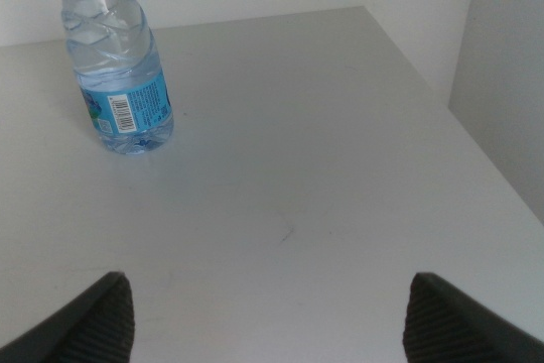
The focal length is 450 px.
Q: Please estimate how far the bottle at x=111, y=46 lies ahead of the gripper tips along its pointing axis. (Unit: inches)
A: 9.5 in
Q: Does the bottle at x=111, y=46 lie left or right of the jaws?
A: left
